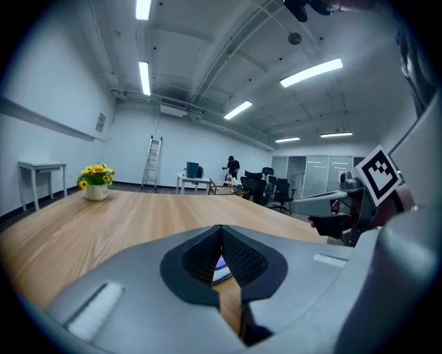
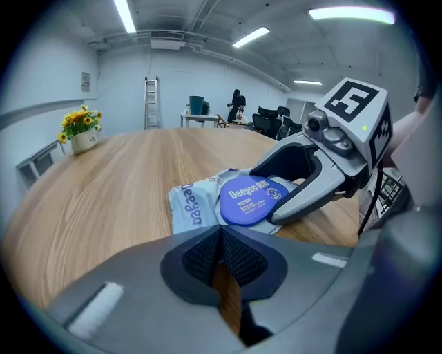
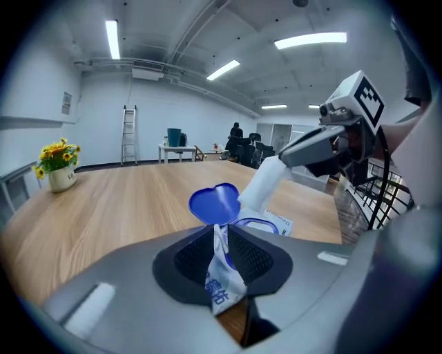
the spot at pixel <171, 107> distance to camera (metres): 3.11
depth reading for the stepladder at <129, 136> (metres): 2.55
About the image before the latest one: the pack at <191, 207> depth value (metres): 0.11
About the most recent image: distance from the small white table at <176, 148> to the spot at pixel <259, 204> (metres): 1.66
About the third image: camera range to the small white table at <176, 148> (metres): 1.56
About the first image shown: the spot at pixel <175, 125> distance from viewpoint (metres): 3.65
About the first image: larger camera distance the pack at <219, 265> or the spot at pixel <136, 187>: spot at pixel <136, 187>
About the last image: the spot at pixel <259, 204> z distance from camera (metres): 0.14
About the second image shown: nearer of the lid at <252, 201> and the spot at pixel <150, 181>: lid at <252, 201>
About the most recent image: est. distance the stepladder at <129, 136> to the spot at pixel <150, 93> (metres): 1.56
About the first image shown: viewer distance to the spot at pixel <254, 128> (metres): 4.58
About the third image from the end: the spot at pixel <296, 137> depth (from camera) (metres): 3.93
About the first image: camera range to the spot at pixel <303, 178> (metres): 4.46
